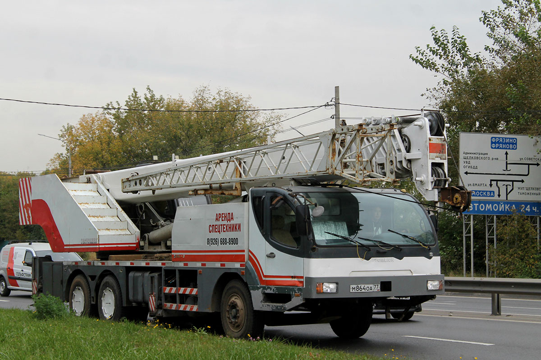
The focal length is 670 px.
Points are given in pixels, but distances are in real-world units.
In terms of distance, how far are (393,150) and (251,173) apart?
296 centimetres

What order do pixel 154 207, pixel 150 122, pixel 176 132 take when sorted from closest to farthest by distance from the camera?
pixel 154 207
pixel 176 132
pixel 150 122

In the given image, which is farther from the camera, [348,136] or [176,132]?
[176,132]

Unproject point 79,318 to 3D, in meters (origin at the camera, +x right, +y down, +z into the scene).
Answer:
(-3.43, 2.49, 12.03)

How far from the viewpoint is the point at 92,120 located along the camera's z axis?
62438 millimetres

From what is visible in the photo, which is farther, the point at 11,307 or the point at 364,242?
the point at 11,307

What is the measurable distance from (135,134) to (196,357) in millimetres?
53632

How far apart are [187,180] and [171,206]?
7.34ft

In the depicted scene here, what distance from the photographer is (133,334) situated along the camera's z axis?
991 cm

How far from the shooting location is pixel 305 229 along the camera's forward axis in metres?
8.98

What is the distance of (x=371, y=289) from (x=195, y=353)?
2.72m

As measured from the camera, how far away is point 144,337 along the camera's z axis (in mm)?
9523

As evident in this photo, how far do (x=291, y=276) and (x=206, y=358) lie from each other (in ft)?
7.16

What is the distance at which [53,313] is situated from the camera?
40.1ft

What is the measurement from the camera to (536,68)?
26.1 meters

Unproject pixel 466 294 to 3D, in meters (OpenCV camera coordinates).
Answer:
(6.26, 3.67, 21.41)

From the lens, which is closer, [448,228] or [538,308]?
[538,308]

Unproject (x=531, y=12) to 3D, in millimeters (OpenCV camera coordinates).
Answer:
(11119, -7131, 28625)

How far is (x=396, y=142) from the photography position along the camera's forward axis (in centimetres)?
910

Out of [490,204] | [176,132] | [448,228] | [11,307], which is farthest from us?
[176,132]

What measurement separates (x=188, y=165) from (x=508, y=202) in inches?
645

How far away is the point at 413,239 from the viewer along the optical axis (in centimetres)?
964

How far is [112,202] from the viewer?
14.7m
